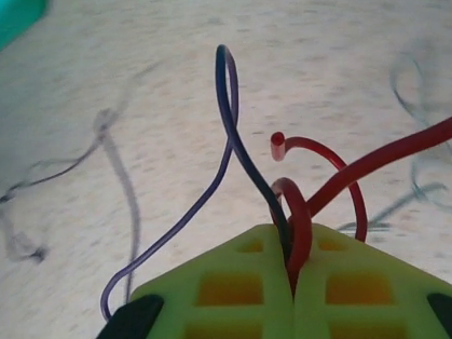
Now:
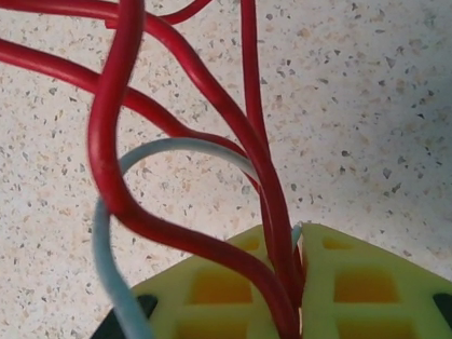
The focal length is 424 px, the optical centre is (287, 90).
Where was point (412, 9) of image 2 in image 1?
[333, 68]
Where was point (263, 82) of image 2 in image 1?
[259, 133]
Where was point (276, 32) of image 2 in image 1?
[259, 100]
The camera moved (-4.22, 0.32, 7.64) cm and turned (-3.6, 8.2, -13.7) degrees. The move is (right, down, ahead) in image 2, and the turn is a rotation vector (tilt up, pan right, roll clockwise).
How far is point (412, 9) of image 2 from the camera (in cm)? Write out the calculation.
Same point in image 1: (333, 68)
Lens distortion: small
Without the rotation = (333, 68) rotated by (3.6, -8.2, 13.7) degrees = (280, 46)
Shift in x = 280 − 412 = -132 px
Pixels from centre = 280 − 287 = -7 px
Depth = (focal length × move right − pixels from centre × move ahead) / shift = (424 × (-4.22) − (-7) × 7.64) / (-132) = (-1789.28 − (-53.48)) / (-132) = -1735.8 / (-132) = 13.2 cm
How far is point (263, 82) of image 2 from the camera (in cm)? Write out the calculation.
Same point in image 1: (259, 133)
Lens distortion: small
Without the rotation = (259, 133) rotated by (3.6, -8.2, 13.7) degrees = (191, 92)
Shift in x = 191 − 263 = -72 px
Pixels from centre = 191 − 287 = -96 px
Depth = (focal length × move right − pixels from centre × move ahead) / shift = (424 × (-4.22) − (-96) × 7.64) / (-72) = (-1789.28 − (-733.44)) / (-72) = -1055.84 / (-72) = 14.7 cm
